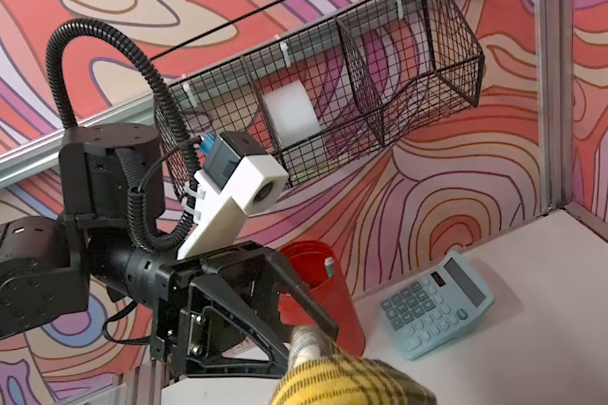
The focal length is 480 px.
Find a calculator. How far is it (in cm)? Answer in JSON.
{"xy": [434, 311], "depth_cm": 68.7}
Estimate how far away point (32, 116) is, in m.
0.60
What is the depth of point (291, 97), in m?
0.54
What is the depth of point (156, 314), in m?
0.34
